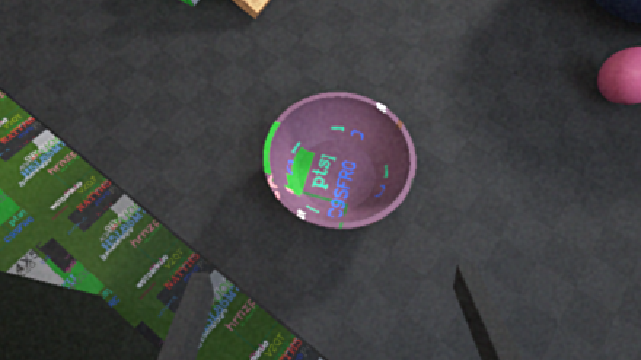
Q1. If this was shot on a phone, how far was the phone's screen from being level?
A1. 24 deg

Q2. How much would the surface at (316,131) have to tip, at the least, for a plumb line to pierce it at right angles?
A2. 48 deg

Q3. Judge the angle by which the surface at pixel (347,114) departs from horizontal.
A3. 59 deg

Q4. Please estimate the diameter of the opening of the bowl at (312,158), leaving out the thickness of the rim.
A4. 9.1 cm

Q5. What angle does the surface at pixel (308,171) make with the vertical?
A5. 90 deg

